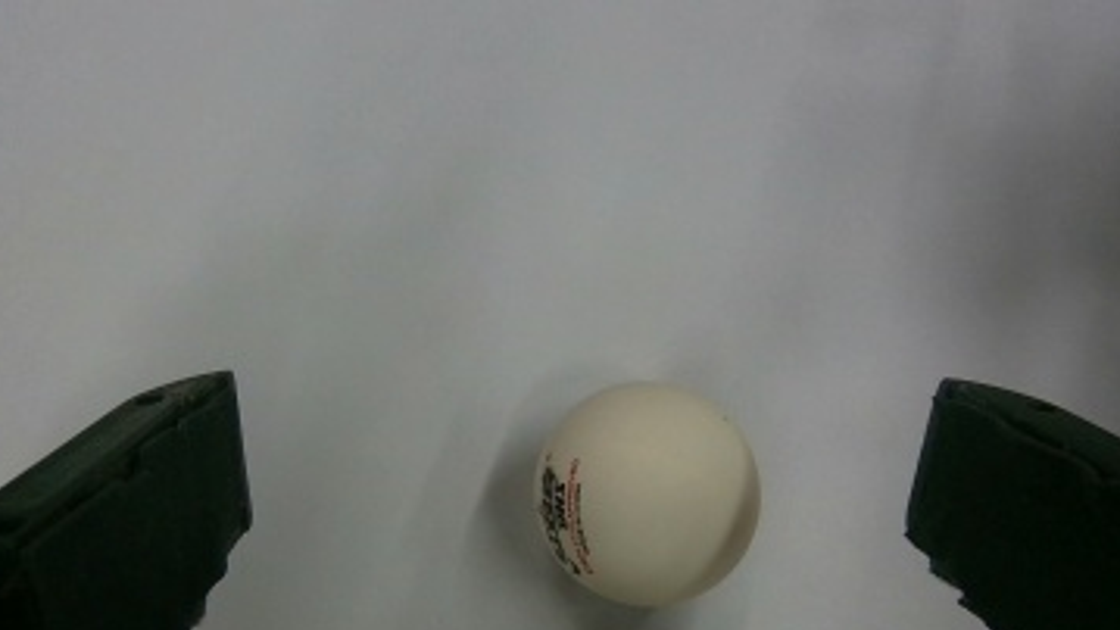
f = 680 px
- Is the white ping-pong ball's width under 1.5 cm? Yes or no?
- no
